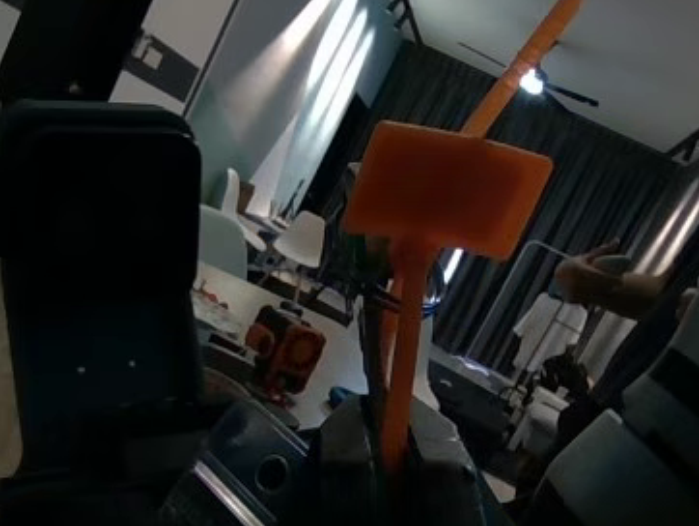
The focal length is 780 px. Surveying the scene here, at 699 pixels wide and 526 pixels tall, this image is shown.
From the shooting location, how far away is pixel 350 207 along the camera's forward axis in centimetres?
9.7

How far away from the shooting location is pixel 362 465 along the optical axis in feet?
0.273

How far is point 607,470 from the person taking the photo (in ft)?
1.011

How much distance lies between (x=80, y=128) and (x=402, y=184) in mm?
102

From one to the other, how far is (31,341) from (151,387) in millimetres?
34

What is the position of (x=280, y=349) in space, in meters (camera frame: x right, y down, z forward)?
(-0.081, 0.102, 0.892)

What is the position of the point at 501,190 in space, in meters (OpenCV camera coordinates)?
(0.019, -0.009, 0.097)

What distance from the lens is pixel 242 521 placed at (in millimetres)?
111

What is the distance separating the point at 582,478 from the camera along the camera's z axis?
313mm

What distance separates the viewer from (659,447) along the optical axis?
0.994 feet

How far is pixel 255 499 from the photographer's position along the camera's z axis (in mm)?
117

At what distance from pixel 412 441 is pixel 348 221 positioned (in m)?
0.028

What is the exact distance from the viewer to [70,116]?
0.171 meters

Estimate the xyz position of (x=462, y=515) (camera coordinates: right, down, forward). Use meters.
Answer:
(0.011, 0.025, 0.076)

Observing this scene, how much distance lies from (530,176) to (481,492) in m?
0.040

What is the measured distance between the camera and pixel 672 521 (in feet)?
0.975

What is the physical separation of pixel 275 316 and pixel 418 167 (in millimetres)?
819
